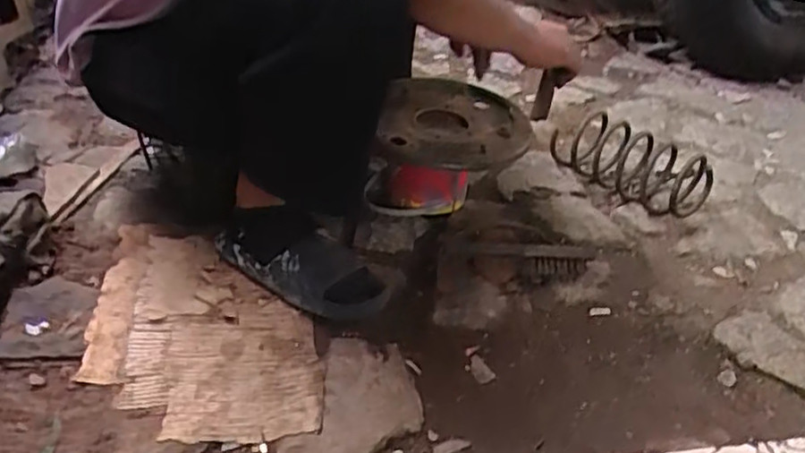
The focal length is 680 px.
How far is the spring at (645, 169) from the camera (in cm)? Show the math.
Opposite edges: (553, 131), (706, 199)
Real size ≈ 33.2 cm
Size in pixels = sqrt((706 - 553)^2 + (199 - 131)^2) = 167 px
Depth = focal length * real size / size in pixels = 680 * 33.2 / 167 = 135.2 cm
